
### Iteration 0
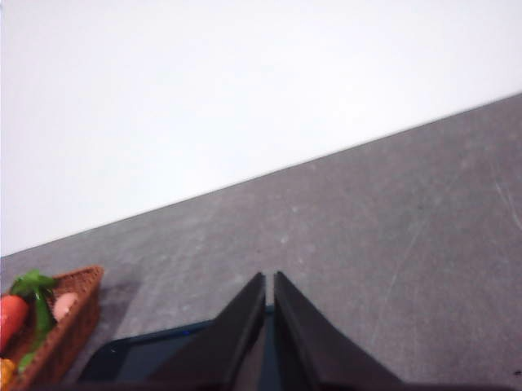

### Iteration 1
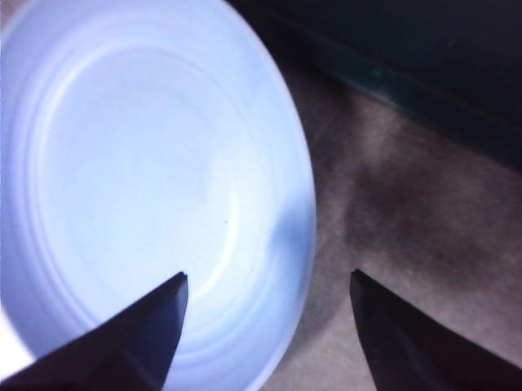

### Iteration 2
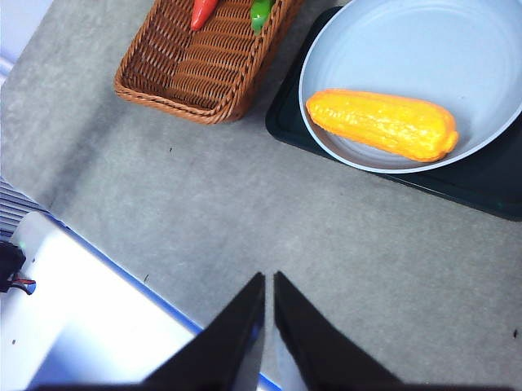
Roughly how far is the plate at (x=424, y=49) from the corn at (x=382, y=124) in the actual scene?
10.7 centimeters
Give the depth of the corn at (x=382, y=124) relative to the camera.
30.1 centimeters
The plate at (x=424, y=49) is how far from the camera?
34.8 centimeters
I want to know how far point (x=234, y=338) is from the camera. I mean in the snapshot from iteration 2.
8.0 centimeters
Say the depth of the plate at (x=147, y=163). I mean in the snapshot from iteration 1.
17.1 centimeters
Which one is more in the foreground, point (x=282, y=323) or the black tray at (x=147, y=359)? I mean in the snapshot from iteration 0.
Point (x=282, y=323)
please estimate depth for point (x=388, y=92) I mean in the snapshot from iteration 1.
12.2 centimeters
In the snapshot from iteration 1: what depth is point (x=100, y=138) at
18.3 centimeters
